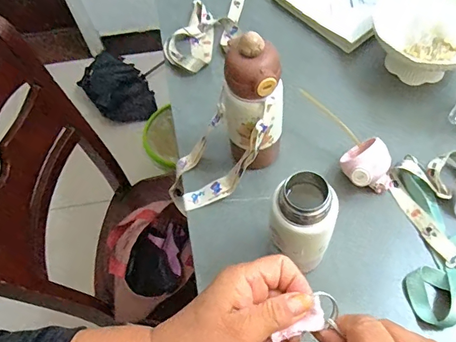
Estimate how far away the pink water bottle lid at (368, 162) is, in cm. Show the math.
Edges: (376, 137), (376, 193)
Physical span ≈ 8.6 cm
Apparent span = 193 − 137 = 56 px
Focal length ≈ 410 px
Distance from the camera = focal length × physical span / apparent span = 410 × 8.6 / 56 = 63.0 cm
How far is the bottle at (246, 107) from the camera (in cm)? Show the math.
Edges: (252, 31), (252, 169)
Physical span ≈ 19.5 cm
Apparent span = 169 − 31 = 138 px
Distance from the camera = focal length × physical span / apparent span = 410 × 19.5 / 138 = 57.9 cm
